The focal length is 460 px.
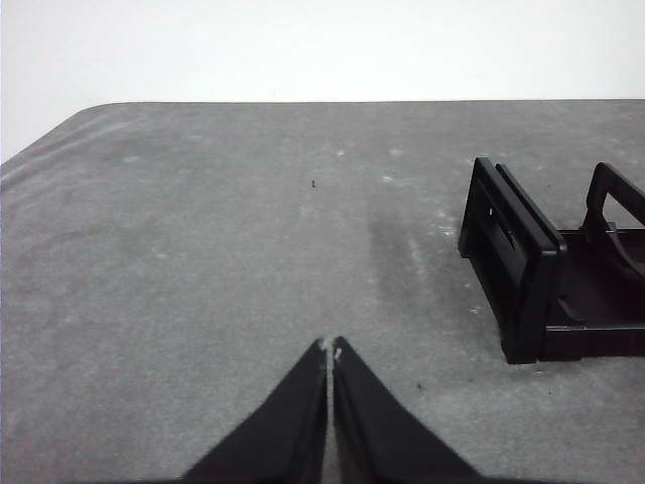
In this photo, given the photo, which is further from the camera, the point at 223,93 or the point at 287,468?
the point at 223,93

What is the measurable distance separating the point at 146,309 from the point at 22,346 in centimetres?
7.4

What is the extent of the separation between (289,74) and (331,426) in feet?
1.886

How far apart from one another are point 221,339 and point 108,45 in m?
0.566

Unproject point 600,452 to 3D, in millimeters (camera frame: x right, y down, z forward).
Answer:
(130, 101, 221)

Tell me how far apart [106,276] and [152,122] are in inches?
14.19

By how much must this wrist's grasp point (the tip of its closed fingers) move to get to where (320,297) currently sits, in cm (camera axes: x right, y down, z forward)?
(-0.8, 0.9, 19.7)

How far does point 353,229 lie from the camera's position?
1.303 feet

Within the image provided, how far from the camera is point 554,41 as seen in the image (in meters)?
0.671

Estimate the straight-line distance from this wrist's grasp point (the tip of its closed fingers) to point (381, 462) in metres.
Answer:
0.053

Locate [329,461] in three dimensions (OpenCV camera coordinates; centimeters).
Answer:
(-0.1, 10.5, 22.0)

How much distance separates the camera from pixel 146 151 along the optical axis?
0.551 metres

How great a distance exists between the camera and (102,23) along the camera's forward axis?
2.115 feet

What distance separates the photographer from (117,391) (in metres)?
0.256

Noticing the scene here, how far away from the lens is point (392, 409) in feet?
0.279

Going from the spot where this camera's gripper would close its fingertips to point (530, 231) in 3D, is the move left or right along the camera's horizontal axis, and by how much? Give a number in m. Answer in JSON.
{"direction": "right", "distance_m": 0.104}

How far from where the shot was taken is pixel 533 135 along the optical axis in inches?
22.90

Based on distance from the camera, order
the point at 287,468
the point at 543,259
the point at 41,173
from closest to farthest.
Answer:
the point at 287,468, the point at 543,259, the point at 41,173

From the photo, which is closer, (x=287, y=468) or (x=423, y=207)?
(x=287, y=468)

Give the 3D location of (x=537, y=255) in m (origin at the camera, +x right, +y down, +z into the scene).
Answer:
(0.105, 0.007, 0.232)

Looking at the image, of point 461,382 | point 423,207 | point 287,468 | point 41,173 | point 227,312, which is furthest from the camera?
point 41,173

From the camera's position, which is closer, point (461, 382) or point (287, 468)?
point (287, 468)

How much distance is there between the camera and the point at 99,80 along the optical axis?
0.686m

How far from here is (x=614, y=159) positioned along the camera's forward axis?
51.8cm

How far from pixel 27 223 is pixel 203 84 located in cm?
36.7

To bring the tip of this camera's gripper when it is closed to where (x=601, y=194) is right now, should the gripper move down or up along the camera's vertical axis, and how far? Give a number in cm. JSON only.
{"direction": "up", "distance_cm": 6.4}

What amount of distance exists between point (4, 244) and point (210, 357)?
9.31 inches
